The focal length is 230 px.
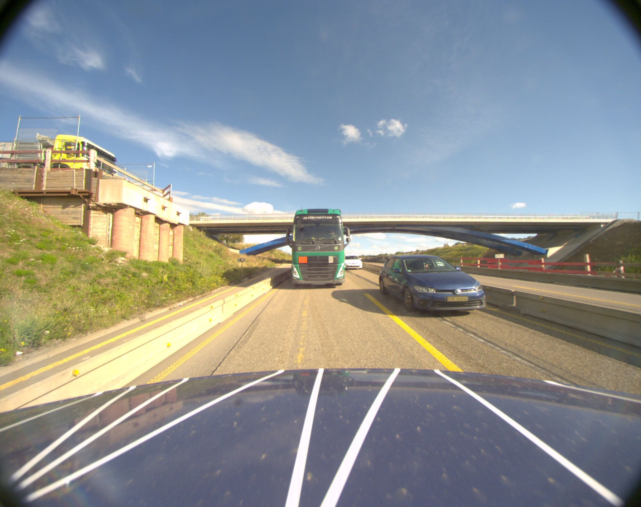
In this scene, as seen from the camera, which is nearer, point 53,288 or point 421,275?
point 421,275

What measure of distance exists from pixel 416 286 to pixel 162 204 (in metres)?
16.2

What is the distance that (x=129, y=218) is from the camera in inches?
483

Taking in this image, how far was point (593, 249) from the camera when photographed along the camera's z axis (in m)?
37.2

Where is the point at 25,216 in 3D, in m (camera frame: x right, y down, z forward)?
(-13.58, -1.81, 10.33)

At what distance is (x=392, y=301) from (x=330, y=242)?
446 cm

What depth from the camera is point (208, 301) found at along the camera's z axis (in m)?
8.41

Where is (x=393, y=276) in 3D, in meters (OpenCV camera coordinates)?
(2.24, 0.64, 7.02)

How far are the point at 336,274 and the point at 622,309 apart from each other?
339 inches

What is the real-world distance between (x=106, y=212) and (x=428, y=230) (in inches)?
1797

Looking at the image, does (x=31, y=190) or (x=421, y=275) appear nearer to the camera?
(x=421, y=275)

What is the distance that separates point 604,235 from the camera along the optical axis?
127ft

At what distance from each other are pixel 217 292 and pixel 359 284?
22.9 ft

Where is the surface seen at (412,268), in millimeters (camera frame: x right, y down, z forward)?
(3255, 451, 8101)

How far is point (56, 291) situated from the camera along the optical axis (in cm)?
745

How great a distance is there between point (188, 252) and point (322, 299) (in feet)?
50.4

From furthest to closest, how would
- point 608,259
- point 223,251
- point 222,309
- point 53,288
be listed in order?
1. point 608,259
2. point 223,251
3. point 53,288
4. point 222,309

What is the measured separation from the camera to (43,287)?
7.37 m

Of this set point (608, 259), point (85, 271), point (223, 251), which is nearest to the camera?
point (85, 271)

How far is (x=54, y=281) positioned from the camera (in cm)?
772

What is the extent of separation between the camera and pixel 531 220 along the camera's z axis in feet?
133

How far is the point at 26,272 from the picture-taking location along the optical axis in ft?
24.4

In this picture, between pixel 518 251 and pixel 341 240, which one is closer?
pixel 341 240
